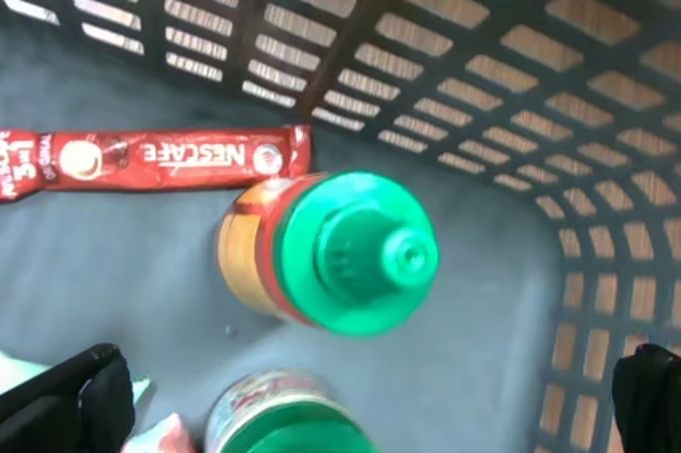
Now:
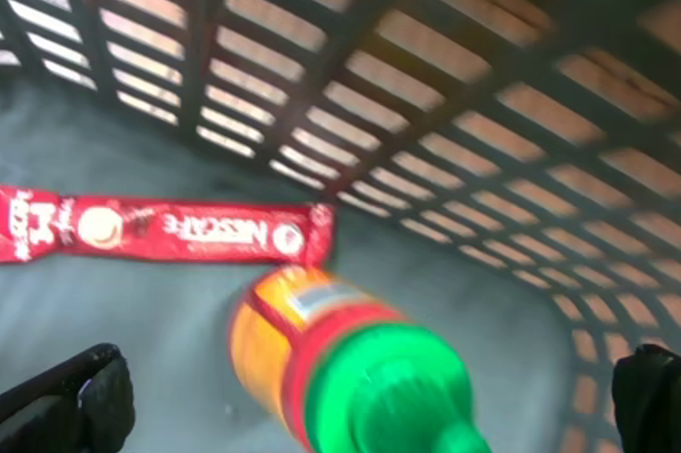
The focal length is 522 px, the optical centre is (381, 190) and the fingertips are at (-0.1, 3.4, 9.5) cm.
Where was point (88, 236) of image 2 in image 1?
[70, 169]
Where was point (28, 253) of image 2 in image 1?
[13, 190]
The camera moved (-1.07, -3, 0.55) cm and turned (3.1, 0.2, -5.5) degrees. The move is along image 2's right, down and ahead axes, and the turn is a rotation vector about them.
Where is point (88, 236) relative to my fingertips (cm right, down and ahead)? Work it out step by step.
Same point in image 1: (70, 169)
Lens distortion: small
With the camera's turn undone = (70, 169) rotated by (-3.1, -0.2, 5.5) degrees = (70, 167)
Disparity in y = 167 - 236 = -69 px
Pixels from centre = 167 - 190 = -23 px
Depth = (focal length * move down - pixels from centre * move ahead) / disparity = (522 * (-3) - (-23) * 0.55) / (-69) = (-1566 - (-12.65)) / (-69) = -1553.35 / (-69) = 22.5 cm
Right of the camera = (x - centre x) * depth / focal length = (88 - 381) * 22.5 / 522 = -12.6 cm
Down from the camera = (y - centre y) * depth / focal length = (236 - 190) * 22.5 / 522 = 2.0 cm
Offset = (right, down, depth) - fingertips = (-12.6, 2.0, 22.5) - (-0.1, 3.4, 9.5) = (-12.5, -1.4, 13.0) cm
If I closed now, would that point be between the fingertips? no
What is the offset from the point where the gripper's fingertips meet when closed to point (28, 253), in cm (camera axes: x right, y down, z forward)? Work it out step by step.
Same point in image 1: (13, 190)
Lens distortion: small
With the camera's turn undone = (13, 190) rotated by (-3.1, -0.2, 5.5) degrees = (11, 183)
Disparity in y = 183 - 253 = -70 px
Pixels from centre = 183 - 190 = -7 px
Depth = (focal length * move down - pixels from centre * move ahead) / disparity = (522 * (-3) - (-7) * 0.55) / (-70) = (-1566 - (-3.85)) / (-70) = -1562.15 / (-70) = 22.3 cm
Right of the camera ≈ -15.3 cm
Down from the camera ≈ 2.8 cm
Offset = (right, down, depth) - fingertips = (-15.3, 2.8, 22.3) - (-0.1, 3.4, 9.5) = (-15.2, -0.6, 12.8) cm
If I closed now, would that point be between the fingertips? no
